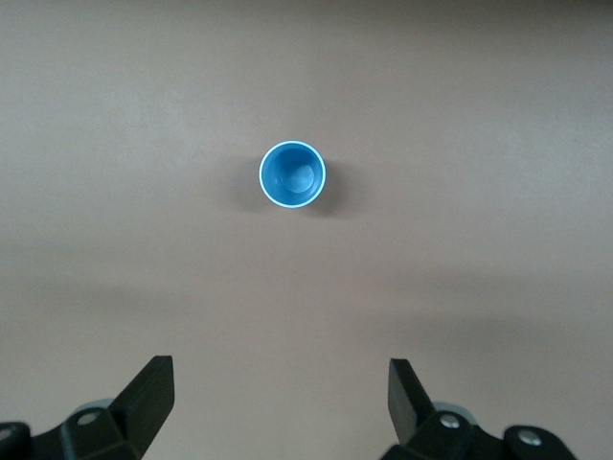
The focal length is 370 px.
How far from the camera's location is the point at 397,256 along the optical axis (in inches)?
21.78

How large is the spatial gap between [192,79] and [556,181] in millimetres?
548

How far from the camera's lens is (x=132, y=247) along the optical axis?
0.57 m

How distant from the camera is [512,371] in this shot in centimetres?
56.7

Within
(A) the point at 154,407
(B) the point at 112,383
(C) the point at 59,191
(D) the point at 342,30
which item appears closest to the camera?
(A) the point at 154,407

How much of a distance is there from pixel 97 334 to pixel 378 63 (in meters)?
0.60

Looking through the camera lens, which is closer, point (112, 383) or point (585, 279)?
point (585, 279)

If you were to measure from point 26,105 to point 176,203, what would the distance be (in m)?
0.27

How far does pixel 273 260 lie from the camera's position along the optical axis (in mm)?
562

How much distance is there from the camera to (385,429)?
588 mm

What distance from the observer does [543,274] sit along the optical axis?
54.7 centimetres

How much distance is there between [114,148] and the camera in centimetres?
55.1

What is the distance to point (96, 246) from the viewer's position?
0.57 meters

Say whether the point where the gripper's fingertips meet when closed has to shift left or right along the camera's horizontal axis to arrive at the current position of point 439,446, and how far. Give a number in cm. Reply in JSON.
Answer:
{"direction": "right", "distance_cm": 4.4}

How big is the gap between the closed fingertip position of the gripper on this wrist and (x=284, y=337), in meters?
0.43

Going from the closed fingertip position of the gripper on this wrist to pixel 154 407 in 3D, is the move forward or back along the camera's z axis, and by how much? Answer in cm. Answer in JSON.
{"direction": "back", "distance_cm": 3.2}

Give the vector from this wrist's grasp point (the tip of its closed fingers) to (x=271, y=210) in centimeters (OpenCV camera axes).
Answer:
(-4.5, -9.1, 38.9)

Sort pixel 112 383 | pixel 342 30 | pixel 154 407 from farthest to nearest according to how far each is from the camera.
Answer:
pixel 112 383, pixel 342 30, pixel 154 407

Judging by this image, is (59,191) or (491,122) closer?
(491,122)

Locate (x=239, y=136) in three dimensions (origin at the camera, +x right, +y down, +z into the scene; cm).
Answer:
(-10.1, -13.9, 54.1)

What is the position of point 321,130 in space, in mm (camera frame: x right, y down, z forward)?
(18, -145, 536)

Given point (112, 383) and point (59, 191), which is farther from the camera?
point (112, 383)

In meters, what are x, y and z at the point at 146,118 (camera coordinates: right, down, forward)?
(-0.240, -0.167, 0.544)

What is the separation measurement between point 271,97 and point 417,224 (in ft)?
0.92

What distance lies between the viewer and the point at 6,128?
1.818 feet

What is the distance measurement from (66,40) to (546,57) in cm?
68.4

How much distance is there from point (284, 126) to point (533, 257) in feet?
1.35
